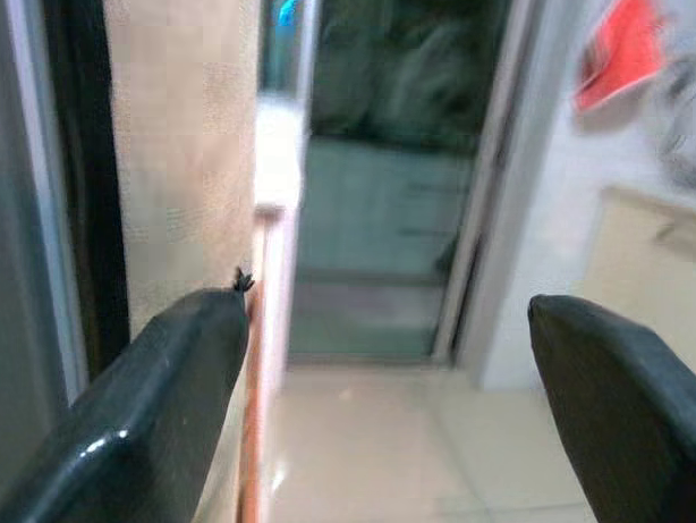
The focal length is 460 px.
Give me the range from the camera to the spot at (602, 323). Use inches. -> 3.1 inches
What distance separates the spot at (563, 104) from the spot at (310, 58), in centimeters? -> 60.6 centimeters
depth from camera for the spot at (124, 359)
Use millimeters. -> 68 millimeters
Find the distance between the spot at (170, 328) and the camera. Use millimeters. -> 74 millimeters
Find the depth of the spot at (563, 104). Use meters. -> 1.098 meters
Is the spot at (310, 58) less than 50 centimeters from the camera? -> No
